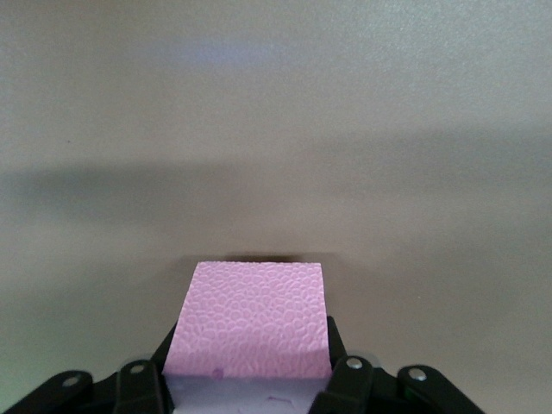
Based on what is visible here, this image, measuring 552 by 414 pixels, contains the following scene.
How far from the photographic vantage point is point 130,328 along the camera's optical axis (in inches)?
7.73

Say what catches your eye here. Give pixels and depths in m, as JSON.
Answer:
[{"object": "pink block", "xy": [247, 318], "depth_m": 0.129}]

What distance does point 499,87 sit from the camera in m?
0.15

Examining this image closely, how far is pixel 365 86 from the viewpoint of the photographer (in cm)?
15.5

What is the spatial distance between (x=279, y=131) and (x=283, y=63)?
1.21 inches

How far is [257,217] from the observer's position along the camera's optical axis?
175 millimetres

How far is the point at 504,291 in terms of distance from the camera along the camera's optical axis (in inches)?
7.29

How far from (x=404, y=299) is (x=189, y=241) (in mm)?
124

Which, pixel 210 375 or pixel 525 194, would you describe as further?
pixel 525 194

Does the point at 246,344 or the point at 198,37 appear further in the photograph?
the point at 198,37

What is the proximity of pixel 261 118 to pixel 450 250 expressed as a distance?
0.399 feet

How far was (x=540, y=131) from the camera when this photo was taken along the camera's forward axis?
0.521ft

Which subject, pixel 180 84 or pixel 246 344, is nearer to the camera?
pixel 246 344

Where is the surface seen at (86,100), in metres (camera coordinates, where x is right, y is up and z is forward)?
(-0.092, 0.052, 0.160)

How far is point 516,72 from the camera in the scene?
0.15 meters

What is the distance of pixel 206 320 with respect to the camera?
12.8 centimetres

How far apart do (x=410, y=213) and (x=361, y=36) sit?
89 mm

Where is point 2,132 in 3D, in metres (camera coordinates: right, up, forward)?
(-0.138, 0.038, 0.166)
